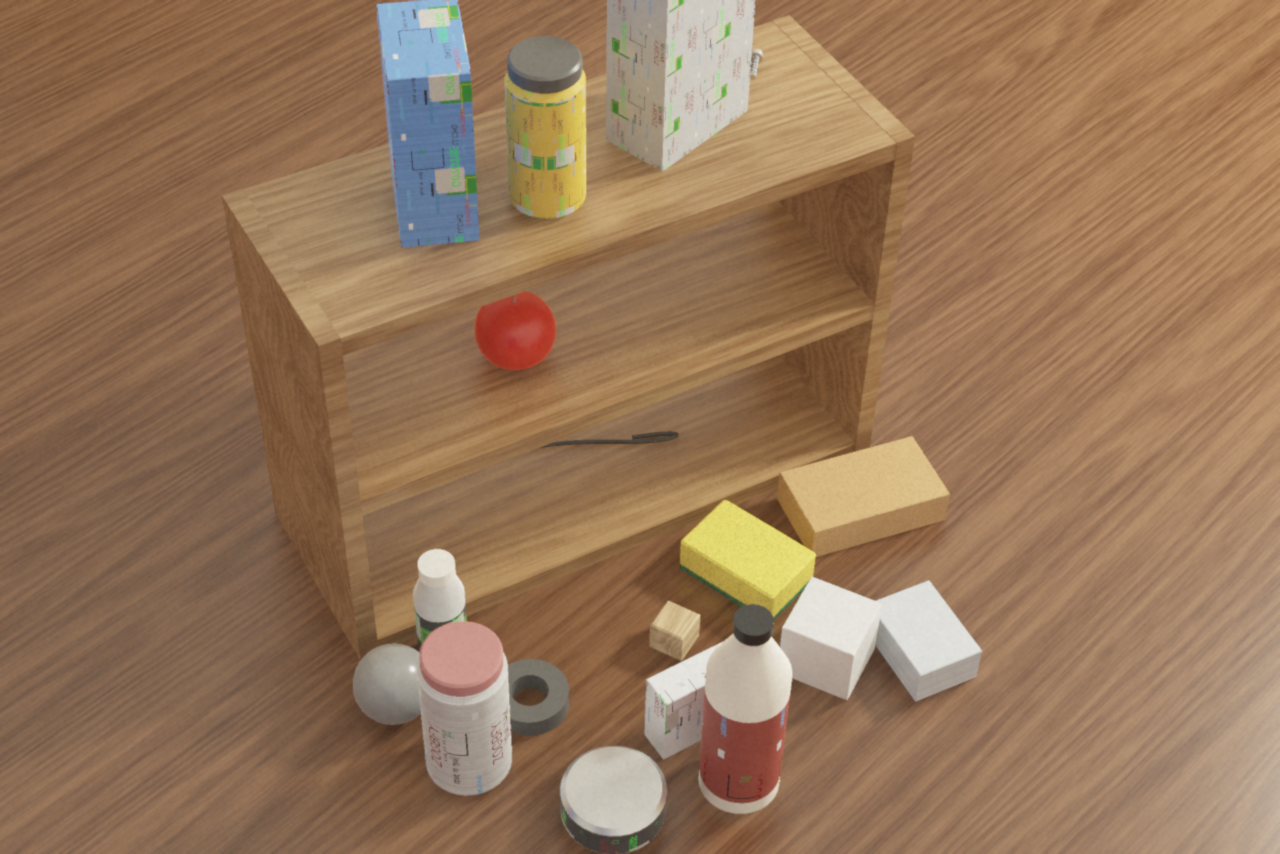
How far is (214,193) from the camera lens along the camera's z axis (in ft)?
7.084

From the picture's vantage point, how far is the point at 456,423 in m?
1.658

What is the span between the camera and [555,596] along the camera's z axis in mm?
1784

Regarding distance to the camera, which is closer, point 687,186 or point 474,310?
point 687,186

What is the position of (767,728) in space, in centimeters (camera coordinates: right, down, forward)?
(9.8, 23.2, 155.3)

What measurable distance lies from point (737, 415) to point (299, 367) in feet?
1.693

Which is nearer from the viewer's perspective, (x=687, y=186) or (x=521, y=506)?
(x=687, y=186)

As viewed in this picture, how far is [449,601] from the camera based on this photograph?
1.658 m

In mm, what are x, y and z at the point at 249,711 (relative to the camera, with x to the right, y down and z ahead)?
(-327, 238, 1692)

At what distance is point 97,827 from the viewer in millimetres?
1611

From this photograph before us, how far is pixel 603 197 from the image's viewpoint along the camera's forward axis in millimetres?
1585

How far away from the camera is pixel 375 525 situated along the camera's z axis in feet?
5.953

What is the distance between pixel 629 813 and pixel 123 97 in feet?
3.671

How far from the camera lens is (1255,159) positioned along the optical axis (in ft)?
7.324

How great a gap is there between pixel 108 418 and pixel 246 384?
13.4 centimetres

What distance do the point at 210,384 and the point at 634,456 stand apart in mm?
425
